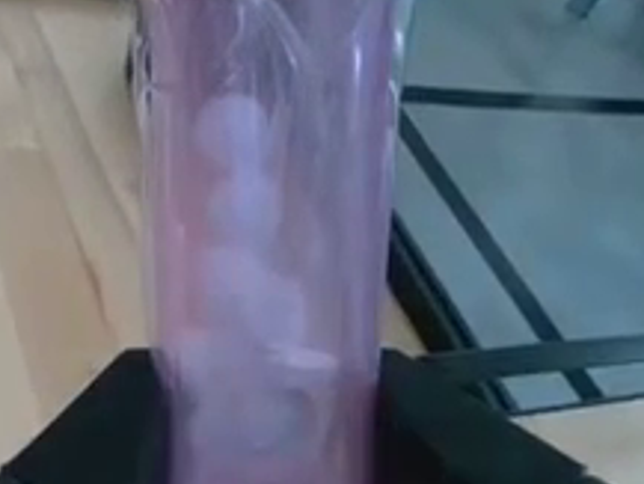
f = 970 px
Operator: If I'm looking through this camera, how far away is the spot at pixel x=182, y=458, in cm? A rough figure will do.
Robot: Approximately 9 cm.
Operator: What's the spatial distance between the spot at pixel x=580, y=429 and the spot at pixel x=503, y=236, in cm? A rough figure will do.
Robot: ~199 cm
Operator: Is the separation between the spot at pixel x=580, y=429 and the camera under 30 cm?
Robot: No
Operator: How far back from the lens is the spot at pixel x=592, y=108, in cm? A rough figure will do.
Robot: Maybe 304 cm.
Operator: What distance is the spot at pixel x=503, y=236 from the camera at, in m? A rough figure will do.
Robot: The camera is 2.32 m from the spot at pixel x=503, y=236.
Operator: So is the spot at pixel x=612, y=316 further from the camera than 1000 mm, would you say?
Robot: Yes
